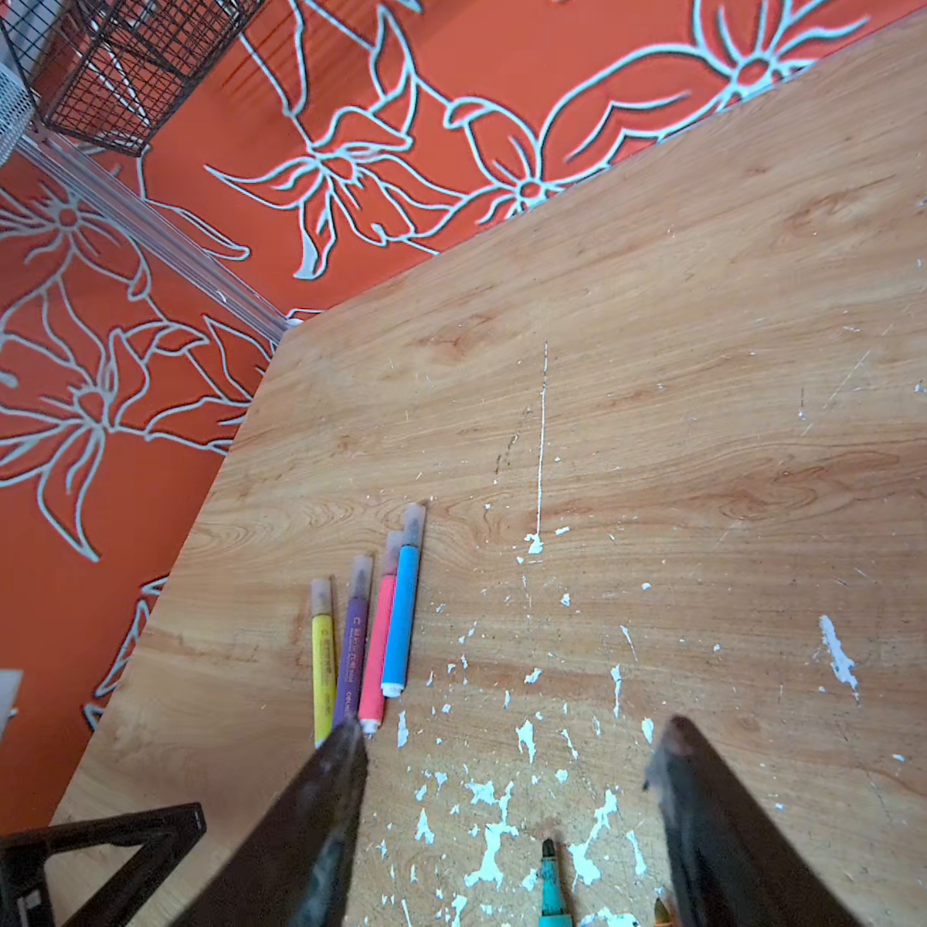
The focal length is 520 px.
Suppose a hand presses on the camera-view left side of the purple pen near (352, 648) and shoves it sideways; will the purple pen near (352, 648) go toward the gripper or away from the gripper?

Toward the gripper

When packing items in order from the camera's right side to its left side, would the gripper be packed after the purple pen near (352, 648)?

No

